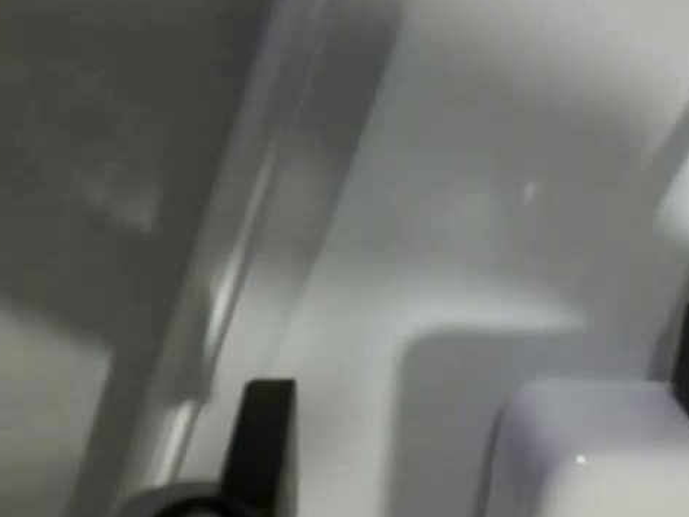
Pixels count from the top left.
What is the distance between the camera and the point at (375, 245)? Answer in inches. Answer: Close to 6.8 in.
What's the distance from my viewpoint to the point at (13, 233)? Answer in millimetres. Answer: The camera is 182 mm from the point at (13, 233).
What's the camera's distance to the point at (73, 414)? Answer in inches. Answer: 7.6 in from the camera.
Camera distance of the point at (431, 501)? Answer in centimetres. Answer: It's about 18.8 cm away.
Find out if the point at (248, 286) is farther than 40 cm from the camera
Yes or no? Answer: no
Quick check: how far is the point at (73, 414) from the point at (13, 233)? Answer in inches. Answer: Approximately 1.3 in.
